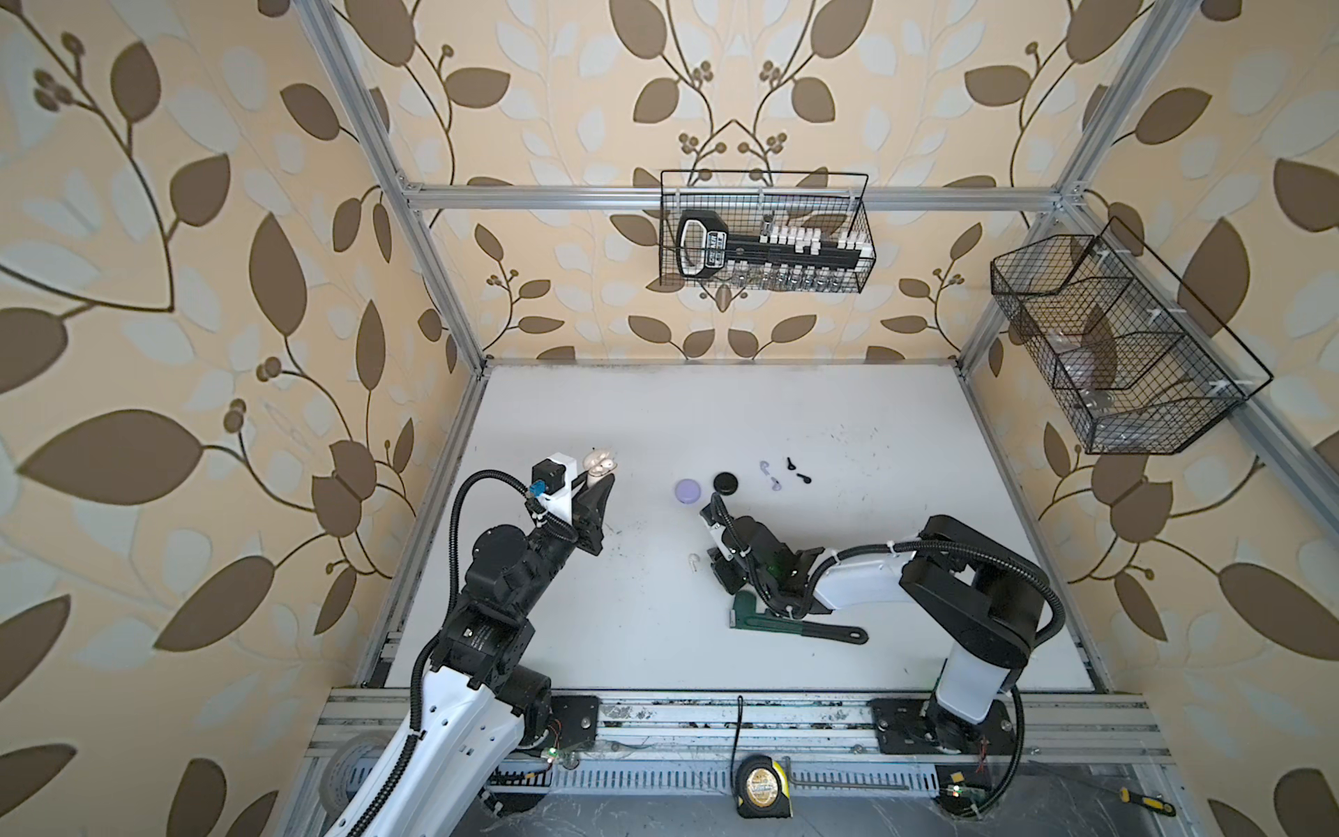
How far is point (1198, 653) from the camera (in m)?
0.704
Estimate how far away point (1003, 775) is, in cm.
69.8
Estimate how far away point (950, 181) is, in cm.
92.5
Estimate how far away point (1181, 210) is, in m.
0.718
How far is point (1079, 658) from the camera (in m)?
0.818
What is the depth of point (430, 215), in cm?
98.1
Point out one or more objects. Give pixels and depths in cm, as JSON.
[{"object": "purple round charging case", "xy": [686, 491], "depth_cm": 99.5}, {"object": "yellow black tape measure", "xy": [763, 787], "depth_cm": 67.5}, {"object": "black socket set holder", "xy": [706, 246], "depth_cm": 85.1}]
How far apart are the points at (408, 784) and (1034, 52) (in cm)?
121.1
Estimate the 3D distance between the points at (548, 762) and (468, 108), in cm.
100.5
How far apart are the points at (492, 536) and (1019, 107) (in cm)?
101.2
